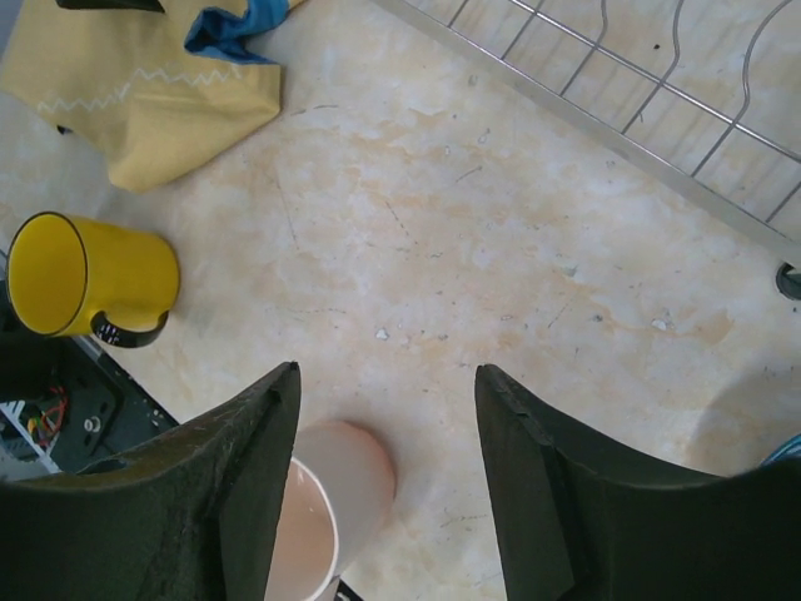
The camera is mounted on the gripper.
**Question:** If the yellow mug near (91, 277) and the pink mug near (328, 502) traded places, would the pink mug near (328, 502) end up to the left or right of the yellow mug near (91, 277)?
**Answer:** Left.

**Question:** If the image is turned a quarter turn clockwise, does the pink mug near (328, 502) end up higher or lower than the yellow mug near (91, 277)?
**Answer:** Lower.

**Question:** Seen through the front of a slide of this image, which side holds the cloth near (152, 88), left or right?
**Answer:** Left.

